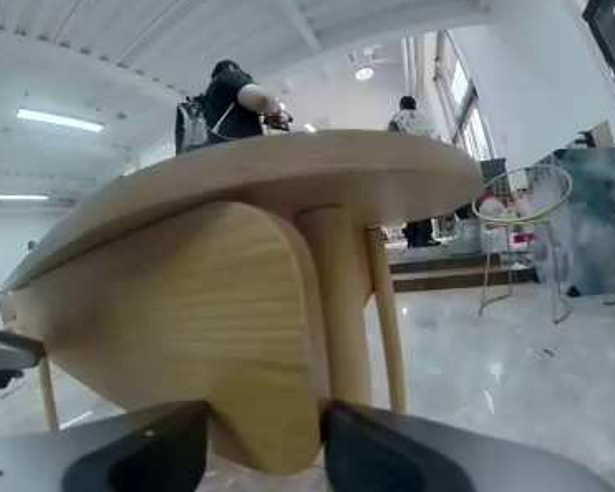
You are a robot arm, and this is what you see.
Please estimate how far the surface at (x=88, y=121) lies from the surface at (x=128, y=146). Answer in m. Round it.
1.6
the camera and the surface at (x=88, y=121) less than 1 m apart?
no
The surface at (x=408, y=295) is how far from the camera, in m? Round it.
1.8
Which of the surface at (x=474, y=391) or the surface at (x=423, y=242) is the shorter distance from the camera?
surface at (x=474, y=391)
How far does the surface at (x=128, y=146) lie from the point of view of this shot, in m? Round it.
3.9
Is the surface at (x=181, y=80) in front of the surface at (x=43, y=373), as seen from the camera?
no
If you stretched a string from the surface at (x=43, y=373) straight to the surface at (x=474, y=391), how long would it be, in m? Round it.
1.2
